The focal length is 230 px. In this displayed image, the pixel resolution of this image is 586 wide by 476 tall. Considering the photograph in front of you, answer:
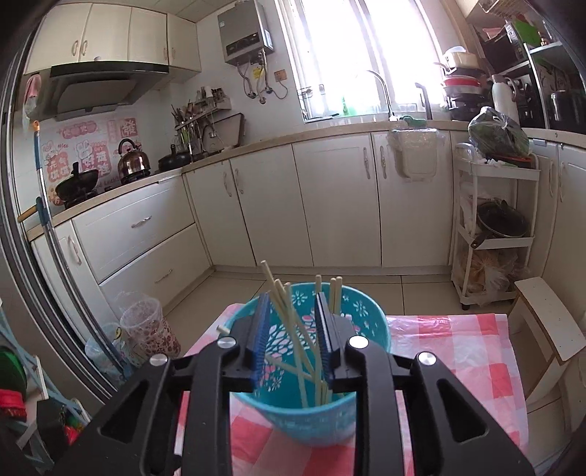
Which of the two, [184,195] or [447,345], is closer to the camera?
[447,345]

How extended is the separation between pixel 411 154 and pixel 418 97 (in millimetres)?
840

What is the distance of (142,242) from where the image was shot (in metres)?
1.004

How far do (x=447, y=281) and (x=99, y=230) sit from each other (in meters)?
1.724

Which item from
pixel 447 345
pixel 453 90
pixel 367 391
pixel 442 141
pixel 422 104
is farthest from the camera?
pixel 422 104

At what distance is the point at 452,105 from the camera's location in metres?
0.943

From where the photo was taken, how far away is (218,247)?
1.430m

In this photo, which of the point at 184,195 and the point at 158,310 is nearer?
the point at 158,310

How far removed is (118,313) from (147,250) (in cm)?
38.5

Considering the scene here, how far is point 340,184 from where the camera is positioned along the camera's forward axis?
99.5 cm

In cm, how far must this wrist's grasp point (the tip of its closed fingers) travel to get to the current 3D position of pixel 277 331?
9.2

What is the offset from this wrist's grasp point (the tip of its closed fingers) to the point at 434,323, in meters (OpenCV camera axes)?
(0.225, 0.089, 0.165)

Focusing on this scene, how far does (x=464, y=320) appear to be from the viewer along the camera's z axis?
272 millimetres

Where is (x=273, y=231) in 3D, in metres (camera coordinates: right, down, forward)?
(-0.106, -0.076, 1.233)

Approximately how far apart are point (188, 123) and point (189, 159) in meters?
0.403

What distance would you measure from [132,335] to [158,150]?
1.547 m

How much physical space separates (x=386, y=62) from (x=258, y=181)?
123.3 cm

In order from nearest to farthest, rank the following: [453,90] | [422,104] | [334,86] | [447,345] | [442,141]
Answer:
[447,345], [442,141], [453,90], [422,104], [334,86]

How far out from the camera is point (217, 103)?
1.404 m

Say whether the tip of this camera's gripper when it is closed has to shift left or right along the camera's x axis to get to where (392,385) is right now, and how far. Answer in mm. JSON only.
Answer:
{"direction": "right", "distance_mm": 29}

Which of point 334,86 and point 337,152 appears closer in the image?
point 337,152

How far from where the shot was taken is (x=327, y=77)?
1240 millimetres

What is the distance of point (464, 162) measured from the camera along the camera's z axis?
616 mm

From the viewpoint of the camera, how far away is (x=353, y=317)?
192mm

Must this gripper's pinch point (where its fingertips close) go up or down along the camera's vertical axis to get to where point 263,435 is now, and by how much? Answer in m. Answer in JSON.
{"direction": "down", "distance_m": 0.193}

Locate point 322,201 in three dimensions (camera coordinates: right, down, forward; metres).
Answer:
(0.141, -0.207, 1.063)

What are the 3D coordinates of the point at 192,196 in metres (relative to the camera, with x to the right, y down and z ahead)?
(-0.646, -0.309, 1.319)
